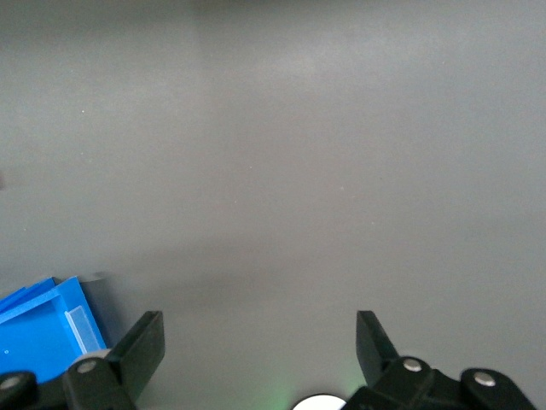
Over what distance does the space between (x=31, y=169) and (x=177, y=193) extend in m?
0.26

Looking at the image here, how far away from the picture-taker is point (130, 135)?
55.8 cm

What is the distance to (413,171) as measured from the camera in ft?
1.90

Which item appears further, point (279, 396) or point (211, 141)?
point (279, 396)

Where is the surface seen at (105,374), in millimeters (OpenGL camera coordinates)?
(-53, -53, -103)

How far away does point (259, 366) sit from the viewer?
0.67 metres

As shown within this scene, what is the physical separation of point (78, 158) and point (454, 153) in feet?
2.14

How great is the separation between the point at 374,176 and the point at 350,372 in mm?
407

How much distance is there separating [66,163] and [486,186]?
0.74 meters

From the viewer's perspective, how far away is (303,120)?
0.56 m

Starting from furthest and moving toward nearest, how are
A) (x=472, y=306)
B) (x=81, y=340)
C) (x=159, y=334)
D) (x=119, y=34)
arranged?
(x=472, y=306) → (x=81, y=340) → (x=119, y=34) → (x=159, y=334)

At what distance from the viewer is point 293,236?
60.5 centimetres

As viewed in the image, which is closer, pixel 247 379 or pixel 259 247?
pixel 259 247

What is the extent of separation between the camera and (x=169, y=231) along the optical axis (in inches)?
23.56

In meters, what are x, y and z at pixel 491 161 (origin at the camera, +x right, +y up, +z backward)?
(0.383, 0.079, -0.579)

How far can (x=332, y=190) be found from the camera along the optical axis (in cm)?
58.6

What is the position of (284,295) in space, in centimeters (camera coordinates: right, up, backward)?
(1.8, -17.2, -63.3)

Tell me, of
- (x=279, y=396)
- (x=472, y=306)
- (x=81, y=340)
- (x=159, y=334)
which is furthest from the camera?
(x=279, y=396)

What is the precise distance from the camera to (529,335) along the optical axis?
66.2cm

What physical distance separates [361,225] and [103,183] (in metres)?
0.46

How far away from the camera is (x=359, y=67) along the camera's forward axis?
538 mm

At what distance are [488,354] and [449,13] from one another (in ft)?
2.13

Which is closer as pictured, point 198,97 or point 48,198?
point 198,97
